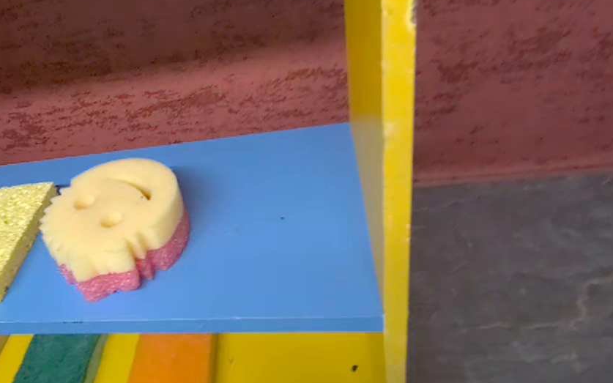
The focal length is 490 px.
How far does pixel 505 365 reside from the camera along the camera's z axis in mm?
433

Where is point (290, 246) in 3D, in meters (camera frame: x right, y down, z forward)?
(-0.014, 0.034, 0.333)

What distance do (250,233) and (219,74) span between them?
0.266 metres

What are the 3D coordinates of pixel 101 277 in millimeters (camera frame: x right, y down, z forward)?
(-131, 52, 295)

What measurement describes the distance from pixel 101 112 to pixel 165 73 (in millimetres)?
101

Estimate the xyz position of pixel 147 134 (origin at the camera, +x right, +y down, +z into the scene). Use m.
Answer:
(-0.202, -0.068, 0.597)

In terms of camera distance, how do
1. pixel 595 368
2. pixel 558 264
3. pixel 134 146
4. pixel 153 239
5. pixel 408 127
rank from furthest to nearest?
pixel 134 146, pixel 558 264, pixel 595 368, pixel 153 239, pixel 408 127

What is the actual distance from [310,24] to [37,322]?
381 millimetres

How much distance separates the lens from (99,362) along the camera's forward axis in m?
0.424

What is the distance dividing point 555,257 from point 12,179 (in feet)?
1.668

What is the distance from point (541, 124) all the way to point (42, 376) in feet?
1.834

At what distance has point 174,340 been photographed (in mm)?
416

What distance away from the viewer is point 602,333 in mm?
453

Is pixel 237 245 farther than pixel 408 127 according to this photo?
Yes

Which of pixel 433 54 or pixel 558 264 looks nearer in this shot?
pixel 558 264

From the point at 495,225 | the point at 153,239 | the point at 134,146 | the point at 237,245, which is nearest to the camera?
the point at 153,239

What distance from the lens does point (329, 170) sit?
39.4 centimetres

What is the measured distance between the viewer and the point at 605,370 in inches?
16.92

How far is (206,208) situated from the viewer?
0.371 meters

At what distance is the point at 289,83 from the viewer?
565mm

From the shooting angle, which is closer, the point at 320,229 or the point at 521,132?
the point at 320,229

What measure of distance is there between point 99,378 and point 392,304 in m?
0.280

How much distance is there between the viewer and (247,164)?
412 millimetres
